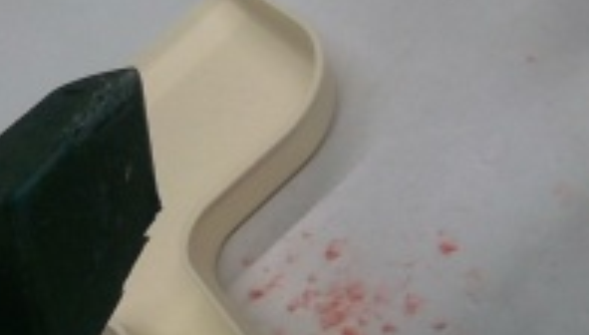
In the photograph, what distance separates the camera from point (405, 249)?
0.174 meters

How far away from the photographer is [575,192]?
0.162m

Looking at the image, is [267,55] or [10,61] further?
[10,61]

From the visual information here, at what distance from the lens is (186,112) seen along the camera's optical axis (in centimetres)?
23.6

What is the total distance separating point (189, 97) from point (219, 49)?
23 millimetres

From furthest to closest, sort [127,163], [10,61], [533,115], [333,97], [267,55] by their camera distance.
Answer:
[10,61], [267,55], [333,97], [533,115], [127,163]

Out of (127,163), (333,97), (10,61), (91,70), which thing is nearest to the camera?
(127,163)

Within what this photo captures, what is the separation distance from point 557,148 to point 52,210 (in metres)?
0.136

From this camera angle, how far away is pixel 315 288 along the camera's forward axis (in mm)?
179

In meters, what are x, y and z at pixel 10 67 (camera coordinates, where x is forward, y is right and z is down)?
(0.304, -0.126, -0.045)

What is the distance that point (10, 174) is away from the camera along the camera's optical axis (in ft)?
0.257

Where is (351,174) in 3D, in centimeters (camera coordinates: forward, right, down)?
(19.4, 1.7, 0.2)

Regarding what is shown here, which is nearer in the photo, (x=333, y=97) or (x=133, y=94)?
(x=133, y=94)

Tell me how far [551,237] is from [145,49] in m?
0.180

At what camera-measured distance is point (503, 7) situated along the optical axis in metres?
0.205

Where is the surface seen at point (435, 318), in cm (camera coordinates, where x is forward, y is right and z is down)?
(16.0, 3.5, 3.8)

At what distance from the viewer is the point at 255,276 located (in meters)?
0.189

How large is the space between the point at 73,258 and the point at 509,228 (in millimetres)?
116

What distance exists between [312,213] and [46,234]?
12.0 cm

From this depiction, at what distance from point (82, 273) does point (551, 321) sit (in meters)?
0.109

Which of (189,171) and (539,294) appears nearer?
(539,294)

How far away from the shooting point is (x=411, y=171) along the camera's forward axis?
186 mm

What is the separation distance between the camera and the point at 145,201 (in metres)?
0.107
